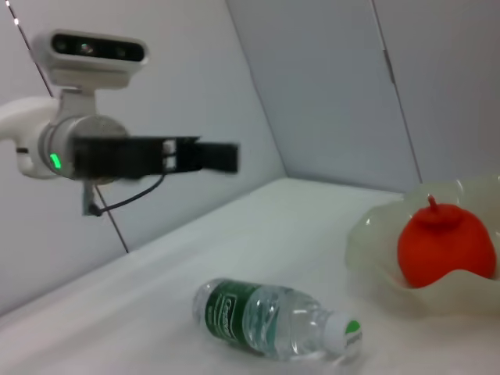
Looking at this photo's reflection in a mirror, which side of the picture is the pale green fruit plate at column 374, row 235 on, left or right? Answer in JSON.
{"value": "left"}

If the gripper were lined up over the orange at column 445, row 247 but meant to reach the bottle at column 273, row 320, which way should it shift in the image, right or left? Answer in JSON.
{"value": "left"}

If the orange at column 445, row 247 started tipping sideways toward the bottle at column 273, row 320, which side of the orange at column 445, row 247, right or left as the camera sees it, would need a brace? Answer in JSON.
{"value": "left"}

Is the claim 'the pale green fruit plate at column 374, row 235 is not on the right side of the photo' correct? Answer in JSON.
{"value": "no"}

